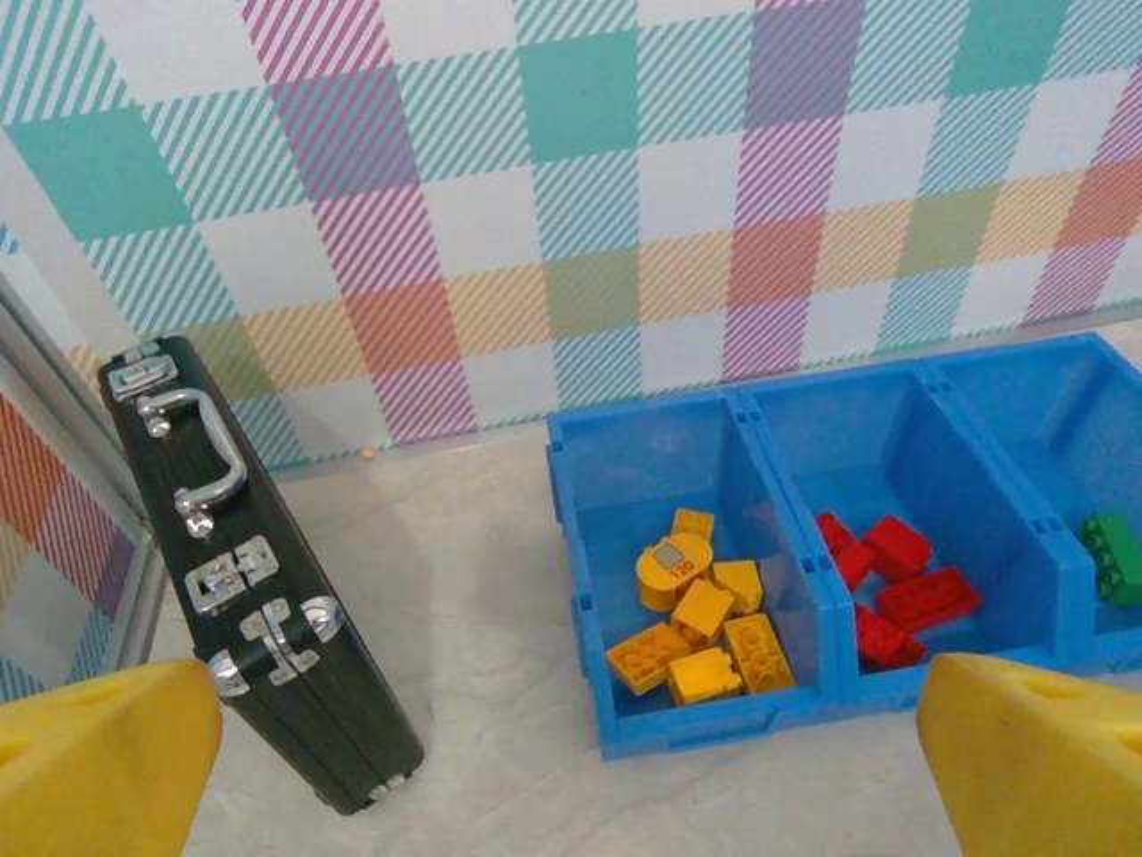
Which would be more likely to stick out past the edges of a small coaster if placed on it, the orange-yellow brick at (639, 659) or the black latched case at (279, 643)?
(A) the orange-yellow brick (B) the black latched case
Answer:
B
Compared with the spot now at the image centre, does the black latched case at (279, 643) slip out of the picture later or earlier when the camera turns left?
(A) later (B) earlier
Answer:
A
